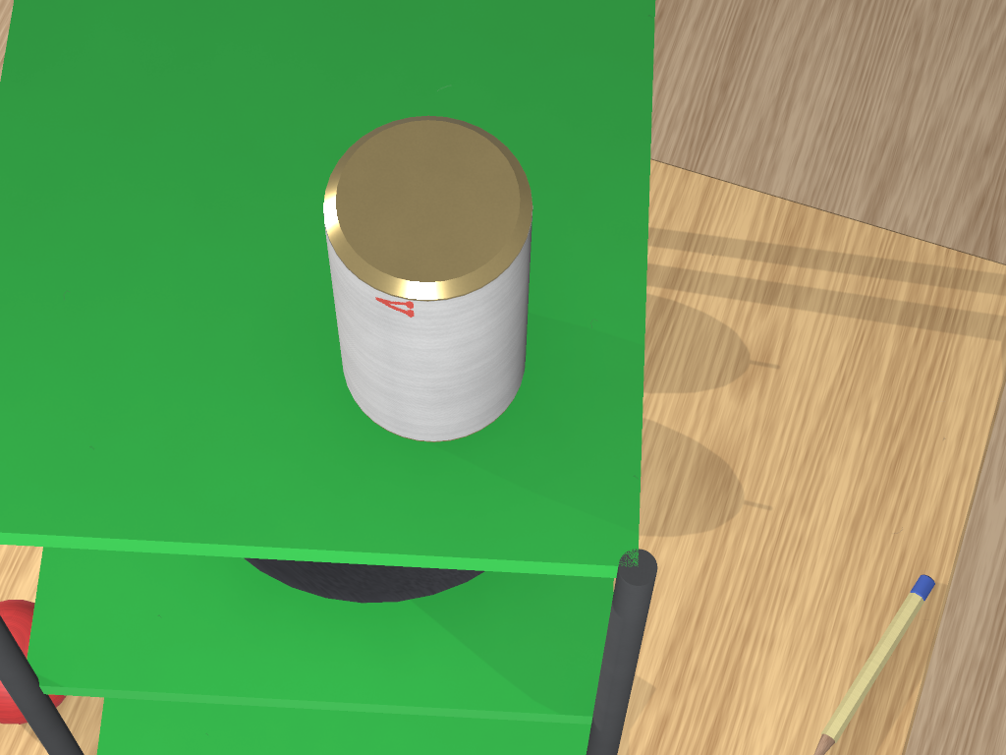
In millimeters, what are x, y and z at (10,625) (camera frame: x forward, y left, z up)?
(1319, 286, -144)

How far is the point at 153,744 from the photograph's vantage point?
1152 mm

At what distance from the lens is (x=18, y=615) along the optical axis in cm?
132.4

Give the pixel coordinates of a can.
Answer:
(430, 275)

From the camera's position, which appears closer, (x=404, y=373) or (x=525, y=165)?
(x=404, y=373)

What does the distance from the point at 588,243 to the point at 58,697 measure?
2.016 feet

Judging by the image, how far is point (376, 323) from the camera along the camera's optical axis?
28.67 inches

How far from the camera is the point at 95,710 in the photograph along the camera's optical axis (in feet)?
4.49

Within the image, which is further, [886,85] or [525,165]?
[886,85]

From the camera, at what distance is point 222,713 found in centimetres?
115.9

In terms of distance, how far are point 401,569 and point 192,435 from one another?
0.19m

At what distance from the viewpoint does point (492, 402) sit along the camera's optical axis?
2.602 ft

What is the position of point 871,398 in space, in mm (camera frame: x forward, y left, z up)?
(1457, -237, -14)

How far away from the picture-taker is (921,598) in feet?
4.57

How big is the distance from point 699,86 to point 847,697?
1.25 meters

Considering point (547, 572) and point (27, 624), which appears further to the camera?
point (27, 624)

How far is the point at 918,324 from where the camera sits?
1.48 m

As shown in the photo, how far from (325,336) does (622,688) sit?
0.19 m
